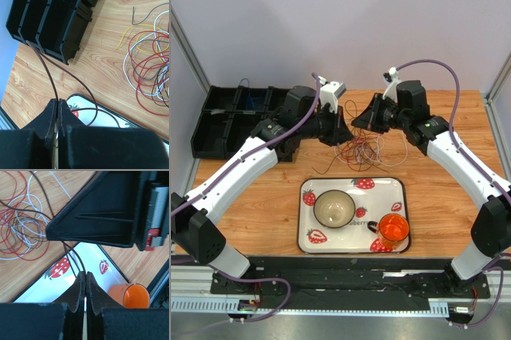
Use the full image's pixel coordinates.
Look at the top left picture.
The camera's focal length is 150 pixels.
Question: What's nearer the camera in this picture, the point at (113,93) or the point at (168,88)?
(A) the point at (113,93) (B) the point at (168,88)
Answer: B

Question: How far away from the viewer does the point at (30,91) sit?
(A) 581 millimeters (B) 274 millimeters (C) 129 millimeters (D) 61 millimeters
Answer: A

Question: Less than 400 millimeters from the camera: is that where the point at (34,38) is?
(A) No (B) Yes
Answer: A

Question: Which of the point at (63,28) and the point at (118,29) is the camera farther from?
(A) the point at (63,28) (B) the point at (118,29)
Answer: A

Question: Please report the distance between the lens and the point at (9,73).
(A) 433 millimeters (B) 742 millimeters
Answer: B

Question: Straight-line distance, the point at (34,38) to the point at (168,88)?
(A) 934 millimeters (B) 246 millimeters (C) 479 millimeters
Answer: C

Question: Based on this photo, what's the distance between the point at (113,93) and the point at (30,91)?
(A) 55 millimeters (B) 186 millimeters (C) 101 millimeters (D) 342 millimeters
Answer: D

